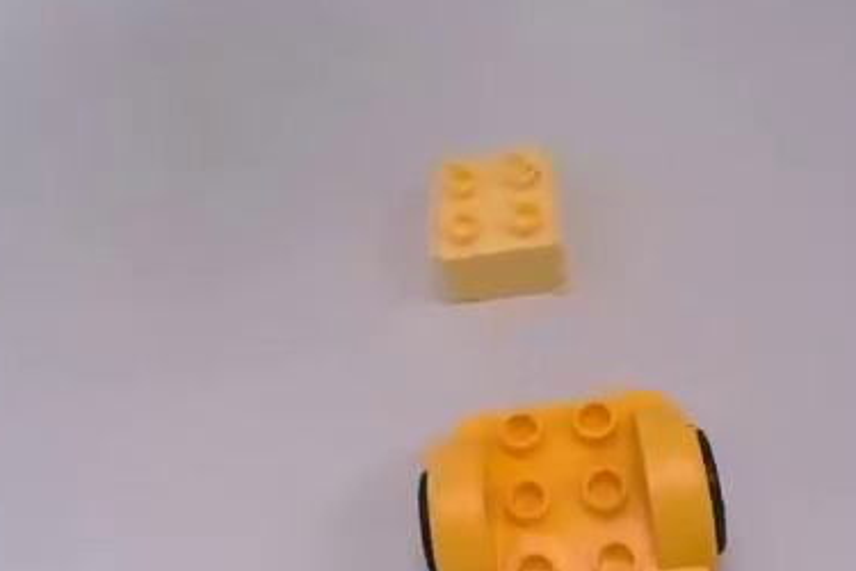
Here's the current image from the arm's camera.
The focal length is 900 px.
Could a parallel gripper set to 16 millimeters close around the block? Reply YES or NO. NO
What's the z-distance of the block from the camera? Around 229 millimeters.
